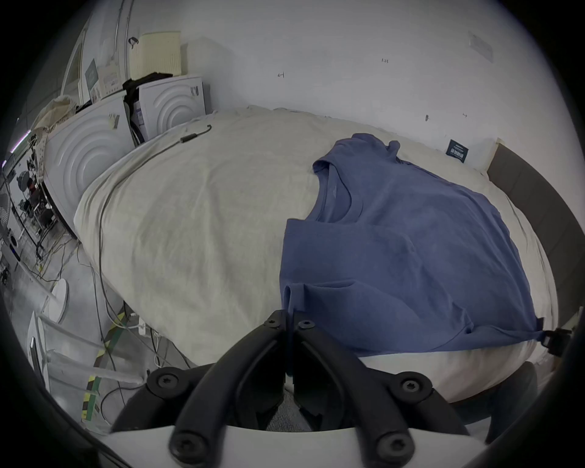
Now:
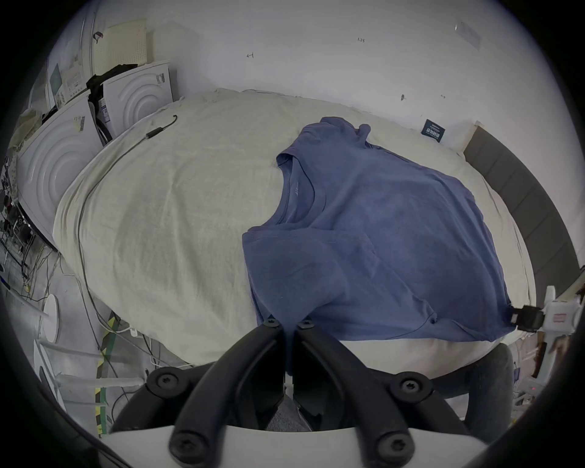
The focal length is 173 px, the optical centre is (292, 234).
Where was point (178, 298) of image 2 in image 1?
[200, 289]
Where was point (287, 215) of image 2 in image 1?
[324, 215]
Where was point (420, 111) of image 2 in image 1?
[443, 131]
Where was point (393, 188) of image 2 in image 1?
[426, 200]
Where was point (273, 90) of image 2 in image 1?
[303, 110]
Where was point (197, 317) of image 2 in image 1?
[219, 311]
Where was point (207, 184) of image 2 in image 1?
[243, 183]
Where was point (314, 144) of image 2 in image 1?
[348, 156]
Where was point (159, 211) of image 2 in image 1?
[190, 204]
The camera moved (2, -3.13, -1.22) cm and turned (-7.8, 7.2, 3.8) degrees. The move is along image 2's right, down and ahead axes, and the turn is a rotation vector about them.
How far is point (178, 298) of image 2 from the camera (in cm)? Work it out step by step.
In image 1: (200, 289)
Lens distortion: too large to triangulate
Estimated depth ≈ 16.6 cm
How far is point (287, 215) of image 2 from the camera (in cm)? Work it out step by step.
In image 1: (324, 215)
Lens distortion: small
With the camera's turn undone = (324, 215) rotated by (7.8, -7.2, -3.8) degrees = (300, 190)
Shift in y = 190 − 215 = -25 px
Pixels from centre = 190 − 234 = -44 px
Depth = (focal length × move down − pixels from centre × move ahead) ÷ shift = (173 × (-3.13) − (-44) × (-1.22)) ÷ (-25) = (-541.49 − 53.68) ÷ (-25) = -595.17 ÷ (-25) = 23.8 cm
